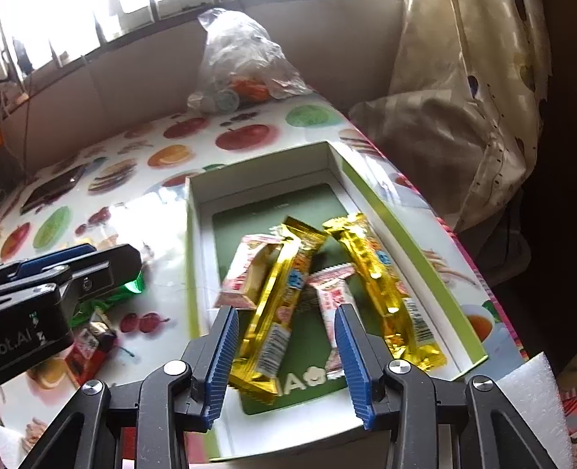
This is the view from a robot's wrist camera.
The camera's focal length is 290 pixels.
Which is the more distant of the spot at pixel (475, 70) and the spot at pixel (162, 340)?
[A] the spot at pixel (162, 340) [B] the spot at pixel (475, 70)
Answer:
B
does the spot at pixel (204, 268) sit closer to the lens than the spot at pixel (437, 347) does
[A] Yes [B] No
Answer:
B
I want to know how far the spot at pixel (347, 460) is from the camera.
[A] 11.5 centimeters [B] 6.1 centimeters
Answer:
A
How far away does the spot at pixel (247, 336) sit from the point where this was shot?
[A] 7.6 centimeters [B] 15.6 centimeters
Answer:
B
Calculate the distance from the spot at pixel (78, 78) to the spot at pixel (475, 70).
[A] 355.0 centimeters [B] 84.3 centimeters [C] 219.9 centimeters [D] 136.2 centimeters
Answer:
B
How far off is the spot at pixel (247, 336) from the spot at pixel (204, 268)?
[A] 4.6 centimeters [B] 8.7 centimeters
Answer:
B
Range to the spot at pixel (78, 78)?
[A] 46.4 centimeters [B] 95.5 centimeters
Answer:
A
